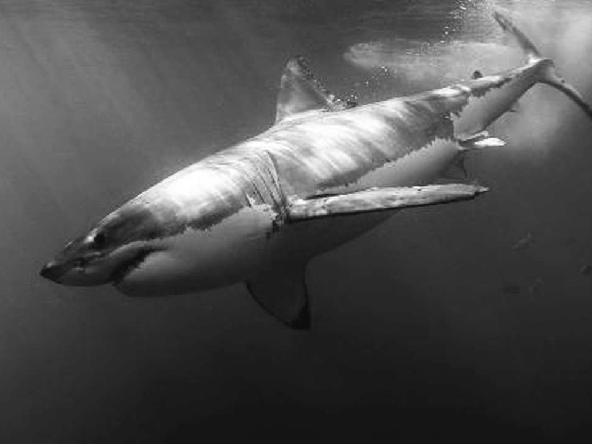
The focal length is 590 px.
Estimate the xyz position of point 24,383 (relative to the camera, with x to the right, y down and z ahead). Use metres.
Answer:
(-8.57, 5.10, 18.92)

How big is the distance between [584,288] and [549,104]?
13.7 m

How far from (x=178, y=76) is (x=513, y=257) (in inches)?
976

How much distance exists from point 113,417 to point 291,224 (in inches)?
492

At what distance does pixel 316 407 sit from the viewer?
13298 mm

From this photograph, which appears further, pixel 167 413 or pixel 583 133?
pixel 583 133

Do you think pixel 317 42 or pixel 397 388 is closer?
pixel 397 388

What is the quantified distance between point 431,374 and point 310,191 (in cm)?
1212

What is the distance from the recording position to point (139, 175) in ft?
207

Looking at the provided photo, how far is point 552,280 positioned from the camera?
101 feet

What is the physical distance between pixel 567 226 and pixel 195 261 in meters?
58.6

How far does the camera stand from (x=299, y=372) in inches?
588

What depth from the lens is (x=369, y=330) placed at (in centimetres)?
1757

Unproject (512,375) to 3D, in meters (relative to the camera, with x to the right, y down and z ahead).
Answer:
(6.30, 4.49, 16.79)

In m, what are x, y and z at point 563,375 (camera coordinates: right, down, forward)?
(7.68, 4.41, 16.44)

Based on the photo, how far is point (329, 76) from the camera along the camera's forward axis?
38.6 metres

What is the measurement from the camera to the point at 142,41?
27851 mm

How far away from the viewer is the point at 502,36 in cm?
2357

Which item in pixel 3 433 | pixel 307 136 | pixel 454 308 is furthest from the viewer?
pixel 454 308

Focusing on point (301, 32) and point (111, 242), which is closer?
point (111, 242)

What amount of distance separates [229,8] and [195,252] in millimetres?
19306

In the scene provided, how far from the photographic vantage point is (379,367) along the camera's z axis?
49.4 feet

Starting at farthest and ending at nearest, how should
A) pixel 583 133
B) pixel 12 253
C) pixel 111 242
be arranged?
pixel 583 133, pixel 12 253, pixel 111 242
